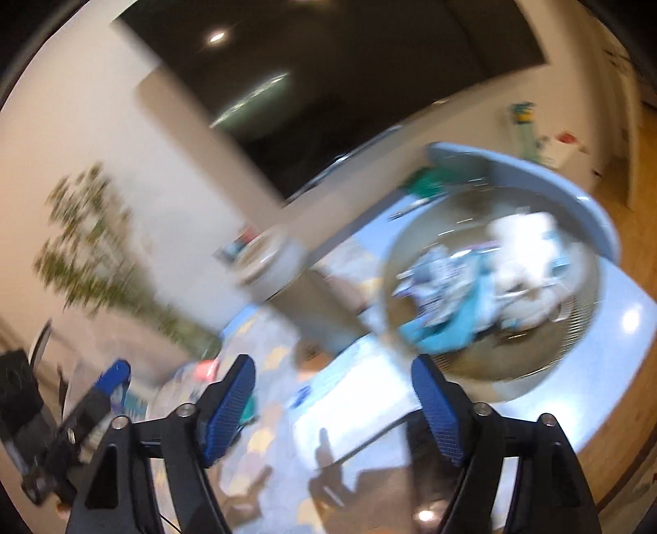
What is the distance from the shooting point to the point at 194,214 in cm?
46.1

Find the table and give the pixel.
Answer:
(632, 328)

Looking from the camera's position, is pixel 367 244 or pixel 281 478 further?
pixel 367 244

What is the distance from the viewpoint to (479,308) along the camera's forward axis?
23.5cm

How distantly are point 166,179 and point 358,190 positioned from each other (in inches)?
16.75

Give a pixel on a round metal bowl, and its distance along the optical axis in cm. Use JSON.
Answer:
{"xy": [530, 349], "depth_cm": 20.8}

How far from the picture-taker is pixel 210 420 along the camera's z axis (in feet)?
0.22

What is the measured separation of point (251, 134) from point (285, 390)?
412 mm

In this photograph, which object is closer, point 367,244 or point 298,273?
point 298,273

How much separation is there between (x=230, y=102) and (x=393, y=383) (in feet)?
1.47

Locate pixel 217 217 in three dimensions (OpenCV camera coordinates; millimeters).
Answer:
(-241, -153, 482)

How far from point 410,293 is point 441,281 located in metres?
0.05

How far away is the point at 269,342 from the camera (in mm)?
464

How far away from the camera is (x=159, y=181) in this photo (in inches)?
15.42

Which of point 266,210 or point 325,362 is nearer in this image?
point 325,362

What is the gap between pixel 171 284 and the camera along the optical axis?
0.52 m

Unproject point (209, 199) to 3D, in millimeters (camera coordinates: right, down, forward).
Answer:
(-250, -187, 454)

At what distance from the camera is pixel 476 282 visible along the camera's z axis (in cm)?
24.2

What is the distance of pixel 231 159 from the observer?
42.5 cm
